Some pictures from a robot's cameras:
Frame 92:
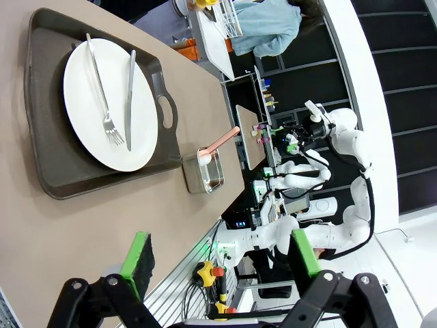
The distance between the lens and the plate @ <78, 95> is 33 centimetres.
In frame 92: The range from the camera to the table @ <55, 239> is 27 centimetres.
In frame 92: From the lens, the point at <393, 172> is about 399 centimetres away.
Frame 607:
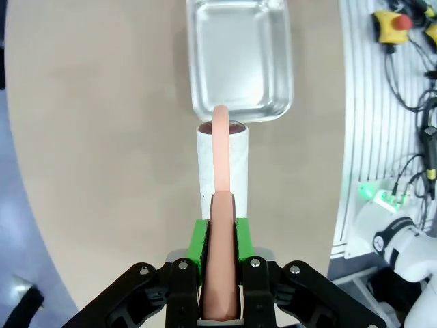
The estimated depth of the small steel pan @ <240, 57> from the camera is 34 centimetres.
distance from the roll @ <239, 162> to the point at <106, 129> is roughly 26 centimetres
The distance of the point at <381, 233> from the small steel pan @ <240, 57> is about 51 centimetres.
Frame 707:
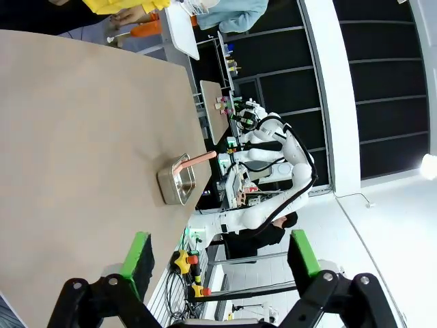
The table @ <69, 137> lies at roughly 38 centimetres from the camera.
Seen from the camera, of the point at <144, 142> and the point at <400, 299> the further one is the point at <400, 299>.
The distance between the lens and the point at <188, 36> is 142 centimetres.
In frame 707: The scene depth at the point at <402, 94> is 402 centimetres.
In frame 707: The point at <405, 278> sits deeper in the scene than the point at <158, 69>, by 145 centimetres.
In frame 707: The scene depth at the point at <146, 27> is 192 centimetres.
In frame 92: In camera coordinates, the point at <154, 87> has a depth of 58 centimetres.
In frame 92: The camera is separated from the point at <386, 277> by 272 centimetres.
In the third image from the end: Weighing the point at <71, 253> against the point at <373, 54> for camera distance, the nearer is the point at <71, 253>.
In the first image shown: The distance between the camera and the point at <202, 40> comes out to 121 centimetres.
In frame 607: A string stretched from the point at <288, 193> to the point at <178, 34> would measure 31 centimetres.
